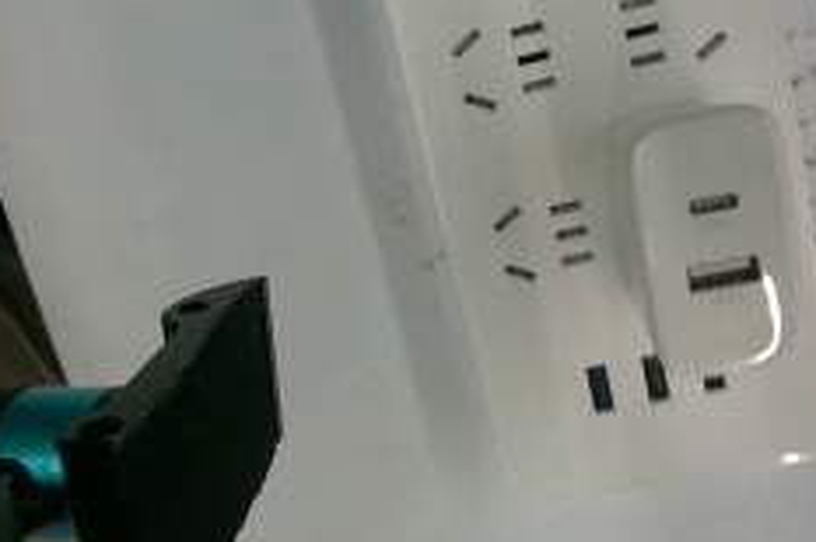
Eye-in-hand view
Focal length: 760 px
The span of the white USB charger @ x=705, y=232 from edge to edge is 0.032 metres.
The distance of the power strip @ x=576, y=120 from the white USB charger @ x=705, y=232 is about 0.039 metres.
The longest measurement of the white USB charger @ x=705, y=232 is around 0.059 metres.
